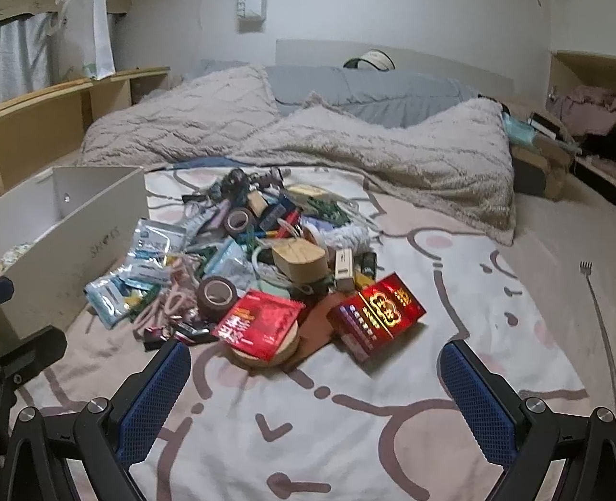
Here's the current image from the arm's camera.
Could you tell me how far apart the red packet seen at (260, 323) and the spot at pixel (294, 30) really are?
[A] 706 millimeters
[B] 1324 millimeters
[B]
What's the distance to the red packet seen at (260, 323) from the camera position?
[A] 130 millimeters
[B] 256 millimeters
[B]
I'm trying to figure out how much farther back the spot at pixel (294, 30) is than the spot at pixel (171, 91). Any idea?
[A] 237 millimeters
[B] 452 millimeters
[A]
